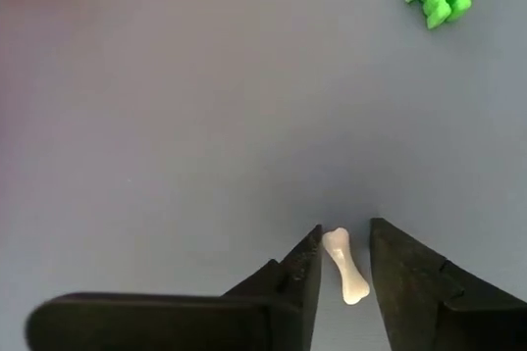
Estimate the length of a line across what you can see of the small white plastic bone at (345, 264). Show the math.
True size ≈ 2.3 cm
Edges: (332, 231), (359, 300)
Size in the image = √((359 - 332)² + (300 - 231)²) = 74 px
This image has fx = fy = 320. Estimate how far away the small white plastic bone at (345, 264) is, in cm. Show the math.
Depth = focal length · true size / size in the image = 320 · 2.3 / 74 = 9.9 cm
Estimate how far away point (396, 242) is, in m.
0.08
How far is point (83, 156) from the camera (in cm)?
10.2
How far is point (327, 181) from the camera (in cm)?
9.8
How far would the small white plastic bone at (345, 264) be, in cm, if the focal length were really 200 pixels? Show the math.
Depth = focal length · true size / size in the image = 200 · 2.3 / 74 = 6.2 cm
